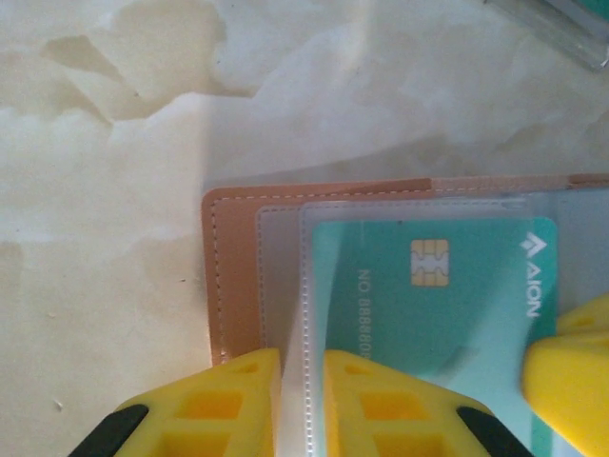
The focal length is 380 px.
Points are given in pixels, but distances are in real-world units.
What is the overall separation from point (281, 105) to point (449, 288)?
0.062 meters

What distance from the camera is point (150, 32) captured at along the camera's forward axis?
0.088 m

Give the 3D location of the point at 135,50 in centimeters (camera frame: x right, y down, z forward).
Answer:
(-3.8, -4.2, 8.7)

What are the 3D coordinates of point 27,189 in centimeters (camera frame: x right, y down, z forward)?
(-6.0, -0.9, 8.2)

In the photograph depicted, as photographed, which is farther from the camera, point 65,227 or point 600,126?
point 600,126

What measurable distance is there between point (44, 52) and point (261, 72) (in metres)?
0.049

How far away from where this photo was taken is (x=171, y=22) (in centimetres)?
8.9

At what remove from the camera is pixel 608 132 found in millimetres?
135

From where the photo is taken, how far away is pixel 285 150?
0.099 metres

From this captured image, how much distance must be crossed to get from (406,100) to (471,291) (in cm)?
5.8

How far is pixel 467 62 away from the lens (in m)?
0.115

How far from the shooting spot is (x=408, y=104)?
0.109m

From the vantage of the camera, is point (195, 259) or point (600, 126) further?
point (600, 126)

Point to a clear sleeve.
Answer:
(285, 287)

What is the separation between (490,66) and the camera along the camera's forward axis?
118 millimetres

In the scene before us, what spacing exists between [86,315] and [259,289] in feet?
0.133

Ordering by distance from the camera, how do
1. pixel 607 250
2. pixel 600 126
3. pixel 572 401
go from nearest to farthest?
pixel 572 401, pixel 607 250, pixel 600 126

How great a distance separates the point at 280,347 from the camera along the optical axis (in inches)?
3.67
